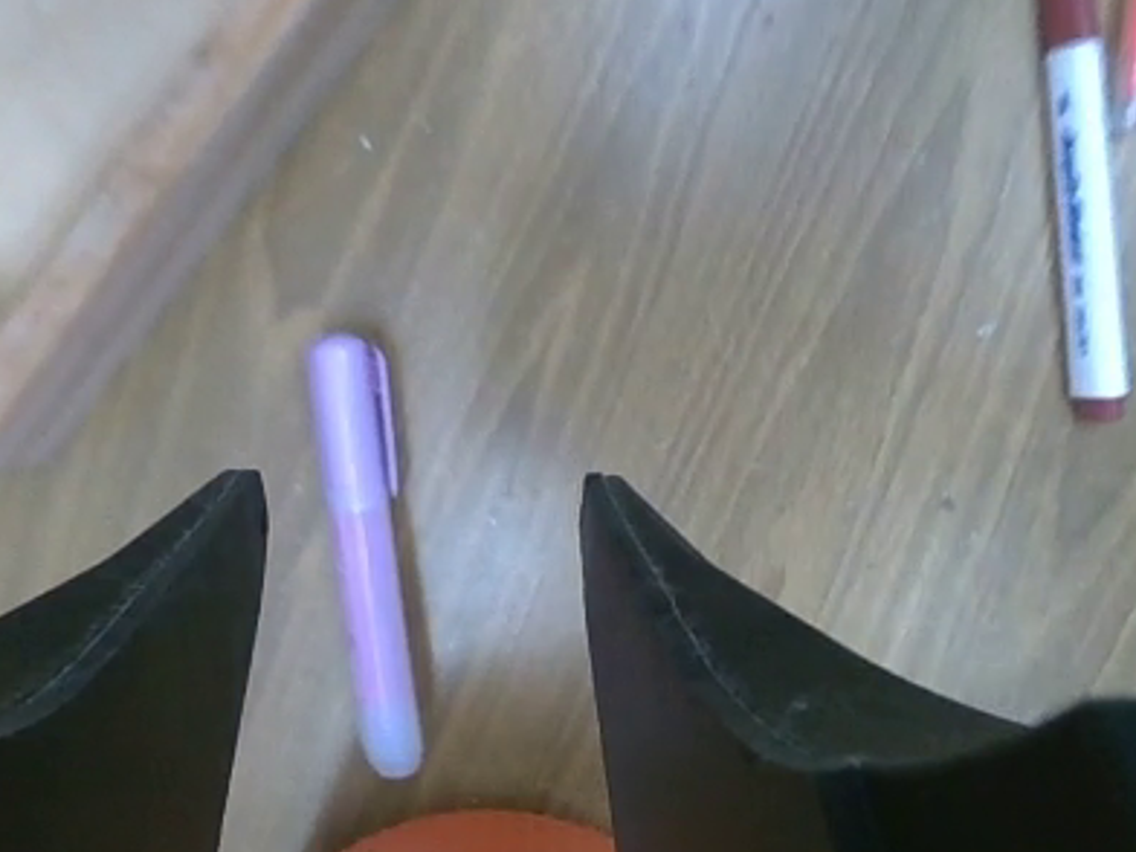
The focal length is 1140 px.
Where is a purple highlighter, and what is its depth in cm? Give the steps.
Position in the image: (349, 375)
Opposite edges: (344, 333), (393, 776)
Span in pixels = √((393 - 344)² + (776 - 333)²) = 446 px
Physical span ≈ 11.9 cm
Depth = focal length × physical span / span in pixels = 1140 × 11.9 / 446 = 30.4 cm
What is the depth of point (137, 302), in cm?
29.9
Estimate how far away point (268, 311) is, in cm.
31.6
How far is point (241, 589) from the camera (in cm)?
13.3
